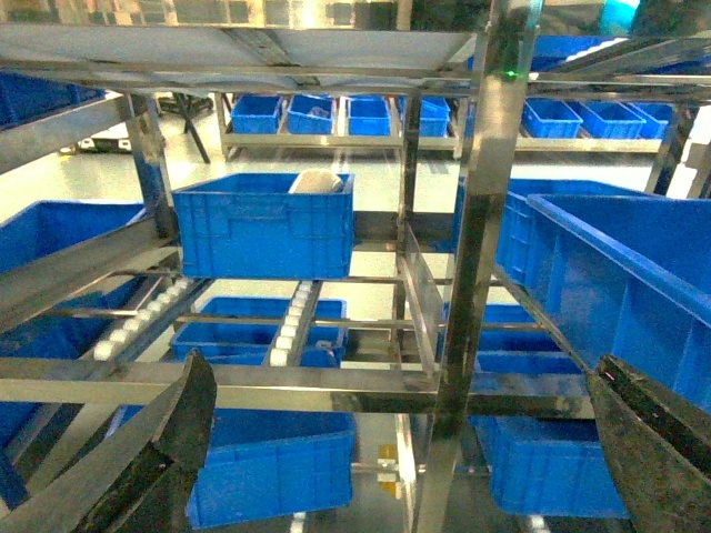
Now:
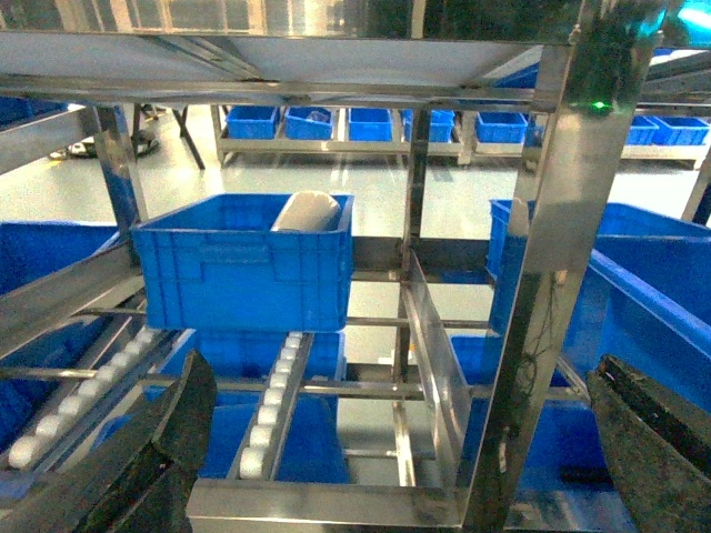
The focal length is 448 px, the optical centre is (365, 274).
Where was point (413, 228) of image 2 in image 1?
[407, 205]
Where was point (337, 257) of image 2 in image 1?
[341, 216]
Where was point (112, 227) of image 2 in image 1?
[139, 204]
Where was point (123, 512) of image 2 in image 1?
on the gripper
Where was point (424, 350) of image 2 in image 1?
[416, 298]
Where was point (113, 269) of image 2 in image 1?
[144, 237]
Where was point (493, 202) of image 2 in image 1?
hidden
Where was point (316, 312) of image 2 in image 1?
[324, 263]
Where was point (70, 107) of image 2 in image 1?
[109, 95]
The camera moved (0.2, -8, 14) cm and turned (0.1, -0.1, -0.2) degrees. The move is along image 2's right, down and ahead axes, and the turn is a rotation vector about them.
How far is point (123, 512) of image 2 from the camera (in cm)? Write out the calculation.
Match in image 1: it moves with the camera, so can't triangulate
Depth ≈ 6.7 cm
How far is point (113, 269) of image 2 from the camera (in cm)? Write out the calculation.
Match in image 1: (144, 237)
Lens distortion: small
Corrected for the turn = (144, 237) rotated by (-0.1, 0.1, 0.2) degrees = (145, 237)
Parallax in x = 145 - 113 = 32 px
Pixels from centre = 145 - 365 = -220 px
Depth = (focal length · move right - pixels from centre · move ahead) / parallax = (448 · 0.2 - (-220) · 14) / 32 = (89.6 - (-3080)) / 32 = 3169.6 / 32 = 99.0 cm
